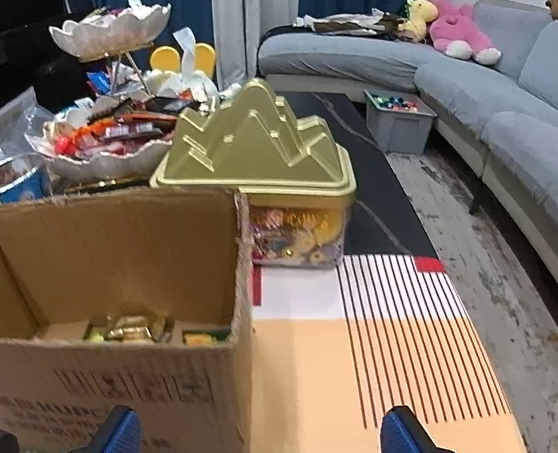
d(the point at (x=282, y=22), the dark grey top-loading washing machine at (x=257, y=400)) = not found
spatial distance the cardboard box at (x=78, y=304) to the point at (x=37, y=436) = 13.9 centimetres
the point at (x=405, y=355) distance from the point at (x=314, y=237) = 14.9 centimetres
